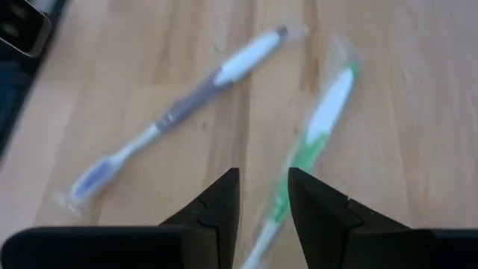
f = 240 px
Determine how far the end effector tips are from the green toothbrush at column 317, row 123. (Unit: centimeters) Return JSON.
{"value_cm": 6.4}

